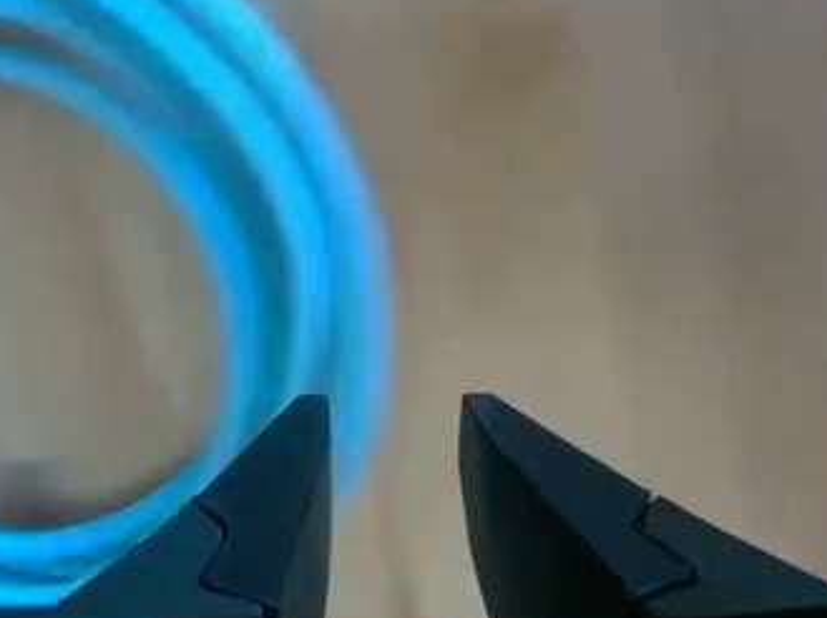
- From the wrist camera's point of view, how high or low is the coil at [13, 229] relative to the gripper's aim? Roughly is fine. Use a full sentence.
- The vertical component of the coil at [13, 229]'s offset from the gripper axis, in the wrist image, is 12 millimeters up.
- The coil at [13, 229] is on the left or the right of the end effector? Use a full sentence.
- The coil at [13, 229] lies to the gripper's left.
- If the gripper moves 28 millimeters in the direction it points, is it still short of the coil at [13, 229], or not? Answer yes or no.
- yes
